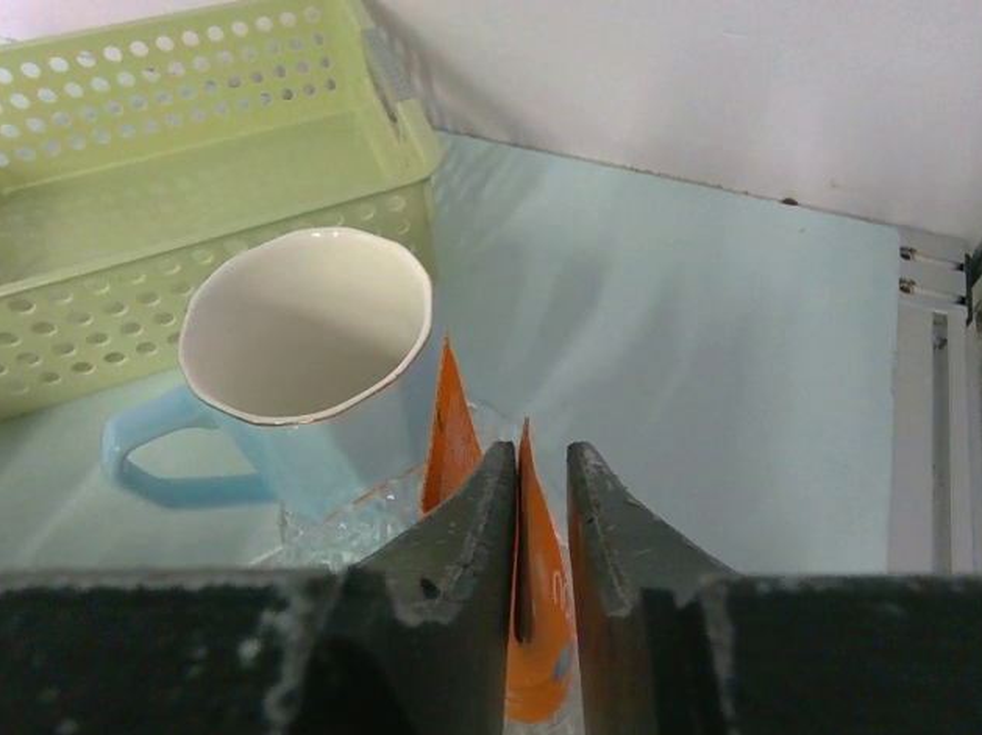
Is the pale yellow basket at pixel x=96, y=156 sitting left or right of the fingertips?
Left.

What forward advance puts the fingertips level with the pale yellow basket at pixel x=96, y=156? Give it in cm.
Roughly 30.2 cm.

